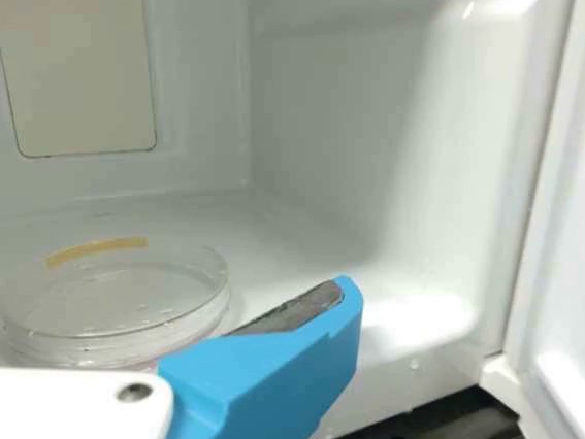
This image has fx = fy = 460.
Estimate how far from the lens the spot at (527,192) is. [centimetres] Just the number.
18.7
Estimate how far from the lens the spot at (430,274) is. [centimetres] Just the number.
23.0
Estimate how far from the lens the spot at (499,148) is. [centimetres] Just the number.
18.6
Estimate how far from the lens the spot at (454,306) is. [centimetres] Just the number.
21.4
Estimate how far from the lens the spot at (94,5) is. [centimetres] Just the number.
32.4
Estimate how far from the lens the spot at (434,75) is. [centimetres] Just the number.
21.4
